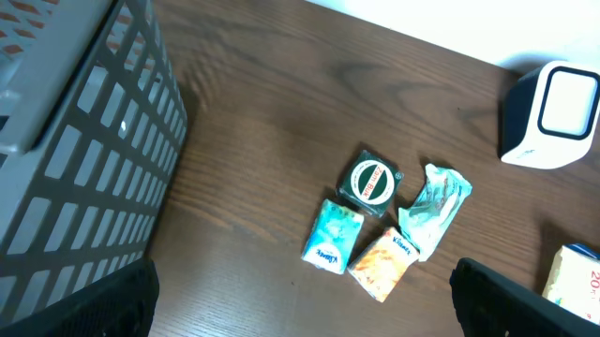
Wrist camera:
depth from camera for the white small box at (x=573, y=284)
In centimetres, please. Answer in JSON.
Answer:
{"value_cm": 34.9}
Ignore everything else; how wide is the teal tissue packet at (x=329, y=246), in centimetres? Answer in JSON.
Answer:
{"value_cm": 4.9}
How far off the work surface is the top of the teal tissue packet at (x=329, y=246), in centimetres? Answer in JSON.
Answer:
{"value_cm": 3.2}
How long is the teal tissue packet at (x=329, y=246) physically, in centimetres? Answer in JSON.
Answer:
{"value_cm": 7.5}
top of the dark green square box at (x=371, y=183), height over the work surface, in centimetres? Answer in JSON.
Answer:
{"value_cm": 2.7}
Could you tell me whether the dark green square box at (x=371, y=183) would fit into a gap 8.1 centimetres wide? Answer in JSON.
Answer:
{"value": true}
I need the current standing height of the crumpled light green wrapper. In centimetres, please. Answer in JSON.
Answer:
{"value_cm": 4.1}
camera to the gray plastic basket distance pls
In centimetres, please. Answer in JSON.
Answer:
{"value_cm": 16.2}
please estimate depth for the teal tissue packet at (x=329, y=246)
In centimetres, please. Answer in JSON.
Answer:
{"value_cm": 35.0}
